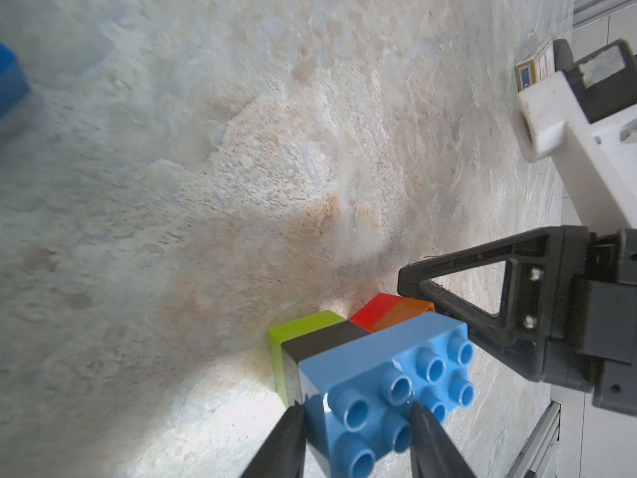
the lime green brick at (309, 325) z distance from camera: 12.0 cm.
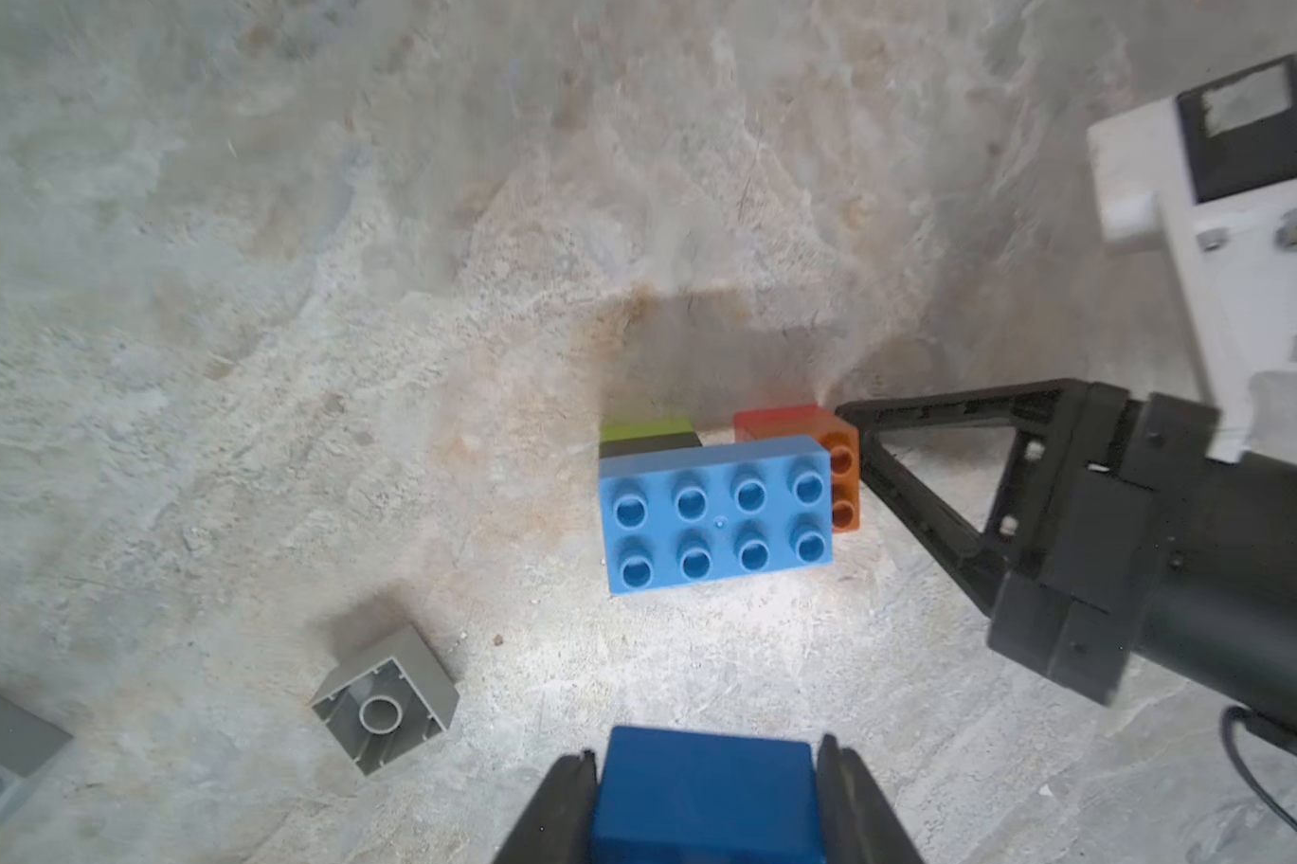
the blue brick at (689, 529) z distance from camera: 17.2 cm.
